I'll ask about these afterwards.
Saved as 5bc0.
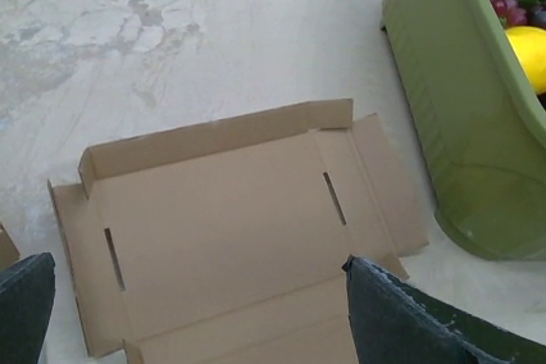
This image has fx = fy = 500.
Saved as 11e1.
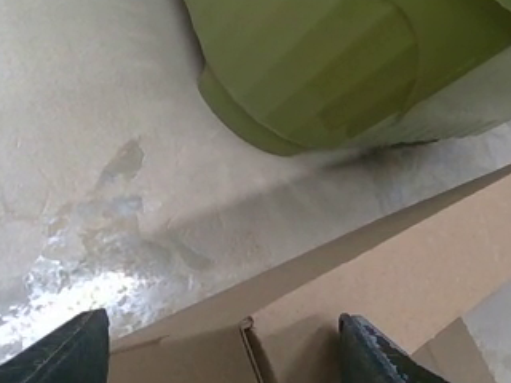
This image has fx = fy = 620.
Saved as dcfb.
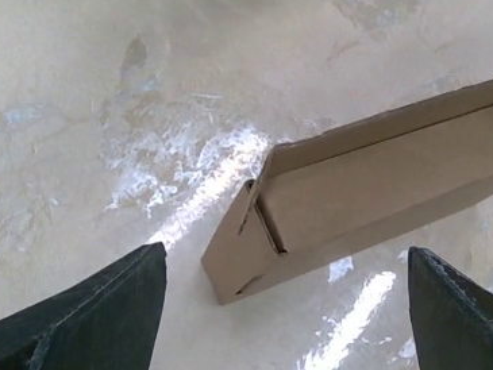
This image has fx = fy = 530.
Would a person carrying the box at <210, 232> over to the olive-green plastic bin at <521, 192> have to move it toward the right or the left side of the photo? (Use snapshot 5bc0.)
Right
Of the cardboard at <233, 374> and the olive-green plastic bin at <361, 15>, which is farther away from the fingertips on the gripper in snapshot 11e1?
The olive-green plastic bin
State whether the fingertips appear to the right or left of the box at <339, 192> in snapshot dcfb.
Left
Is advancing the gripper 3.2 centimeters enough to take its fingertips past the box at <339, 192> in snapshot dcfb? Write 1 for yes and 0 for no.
0
